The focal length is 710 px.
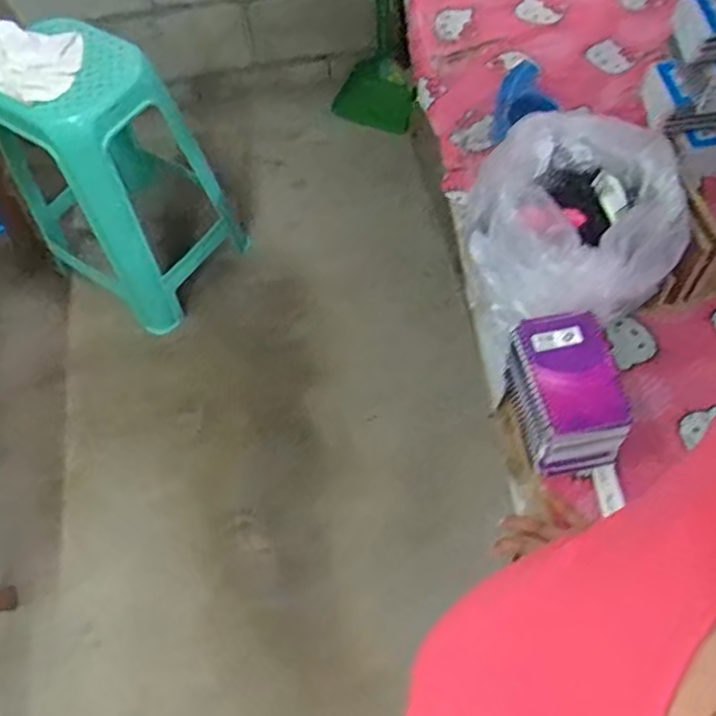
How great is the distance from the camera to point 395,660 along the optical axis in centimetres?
136.3

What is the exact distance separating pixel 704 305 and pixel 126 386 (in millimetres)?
1231

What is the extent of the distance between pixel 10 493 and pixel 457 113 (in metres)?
1.321

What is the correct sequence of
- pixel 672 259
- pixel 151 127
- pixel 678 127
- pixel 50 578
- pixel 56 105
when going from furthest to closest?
pixel 151 127 > pixel 50 578 > pixel 56 105 > pixel 678 127 > pixel 672 259

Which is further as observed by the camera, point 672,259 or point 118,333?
point 118,333

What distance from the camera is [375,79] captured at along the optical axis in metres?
2.029

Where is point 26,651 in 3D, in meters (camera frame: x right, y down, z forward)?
(-0.649, 0.576, 1.387)

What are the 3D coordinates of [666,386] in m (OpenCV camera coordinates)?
(0.368, 0.034, 0.850)

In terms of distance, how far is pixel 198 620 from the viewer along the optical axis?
1.384 m

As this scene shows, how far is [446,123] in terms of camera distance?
1.136 meters

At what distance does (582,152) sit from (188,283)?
1147mm

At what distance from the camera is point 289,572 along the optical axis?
1.375 metres

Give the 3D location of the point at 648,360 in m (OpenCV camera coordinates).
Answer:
(0.354, 0.002, 0.866)

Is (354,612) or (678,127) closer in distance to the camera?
(678,127)

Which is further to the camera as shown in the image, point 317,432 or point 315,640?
point 317,432

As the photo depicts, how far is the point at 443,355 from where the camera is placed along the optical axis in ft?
5.478

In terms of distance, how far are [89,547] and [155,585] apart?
0.566 feet

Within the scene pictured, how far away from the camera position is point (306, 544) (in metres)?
1.589

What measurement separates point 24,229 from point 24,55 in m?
0.541

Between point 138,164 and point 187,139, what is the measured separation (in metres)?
0.326

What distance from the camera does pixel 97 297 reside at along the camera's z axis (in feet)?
5.949

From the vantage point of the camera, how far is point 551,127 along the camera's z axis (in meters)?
0.864

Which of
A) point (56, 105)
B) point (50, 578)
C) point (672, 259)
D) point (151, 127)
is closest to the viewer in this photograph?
point (672, 259)
